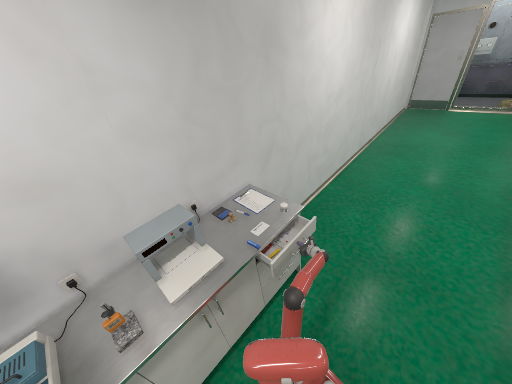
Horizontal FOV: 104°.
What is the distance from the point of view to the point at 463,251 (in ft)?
6.769

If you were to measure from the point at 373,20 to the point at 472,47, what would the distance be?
3.884 metres

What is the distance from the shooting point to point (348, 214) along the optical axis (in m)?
2.716

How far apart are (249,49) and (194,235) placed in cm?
140.6

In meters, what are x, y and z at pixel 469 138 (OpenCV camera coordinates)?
(4.234, -1.061, 3.979)

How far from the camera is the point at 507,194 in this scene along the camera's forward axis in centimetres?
262.4

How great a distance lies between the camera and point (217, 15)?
1255 millimetres

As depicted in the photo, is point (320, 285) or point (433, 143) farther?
point (433, 143)

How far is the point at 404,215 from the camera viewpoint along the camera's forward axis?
256.8cm

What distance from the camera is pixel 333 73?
246.1cm

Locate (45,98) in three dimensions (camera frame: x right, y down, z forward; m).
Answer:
(-0.894, -0.397, 0.852)

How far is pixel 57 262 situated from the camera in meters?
1.059

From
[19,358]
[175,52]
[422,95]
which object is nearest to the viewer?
[19,358]

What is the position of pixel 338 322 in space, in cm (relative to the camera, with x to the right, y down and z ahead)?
(69.7, 110.3, 169.6)

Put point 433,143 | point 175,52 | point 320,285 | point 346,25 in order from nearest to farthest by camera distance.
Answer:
point 175,52 < point 320,285 < point 346,25 < point 433,143

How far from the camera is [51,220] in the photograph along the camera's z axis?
38.94 inches

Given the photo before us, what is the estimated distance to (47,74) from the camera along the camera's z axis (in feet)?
2.741

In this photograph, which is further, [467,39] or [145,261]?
[467,39]

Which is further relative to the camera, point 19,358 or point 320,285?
point 320,285

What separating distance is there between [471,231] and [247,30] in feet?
10.009

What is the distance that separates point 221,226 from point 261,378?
101.9 centimetres

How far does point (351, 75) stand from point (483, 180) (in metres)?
2.450

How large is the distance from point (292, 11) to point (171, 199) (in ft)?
6.000
